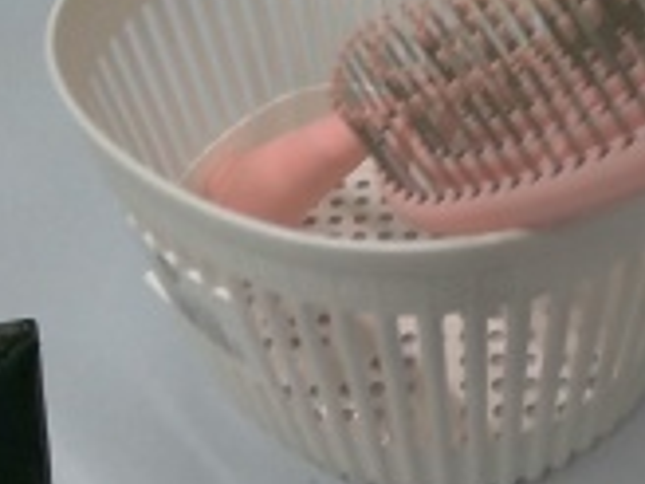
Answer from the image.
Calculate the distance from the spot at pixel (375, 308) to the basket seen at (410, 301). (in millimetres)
The 3D distance between the spot at pixel (375, 308) and the basket seen at (410, 301) comes to 7 millimetres.
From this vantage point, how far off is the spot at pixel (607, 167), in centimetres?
In camera coordinates, the spot at pixel (607, 167) has a depth of 11.7 centimetres.
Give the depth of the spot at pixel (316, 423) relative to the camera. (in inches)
The spot at pixel (316, 423) appears at a camera distance of 7.9 inches.
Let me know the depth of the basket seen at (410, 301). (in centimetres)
The basket seen at (410, 301) has a depth from the camera of 14.7 centimetres.
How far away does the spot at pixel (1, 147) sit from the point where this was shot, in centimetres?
Along the camera's viewing axis, the spot at pixel (1, 147) is 34.9 centimetres out.
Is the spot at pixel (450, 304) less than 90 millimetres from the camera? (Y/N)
N.
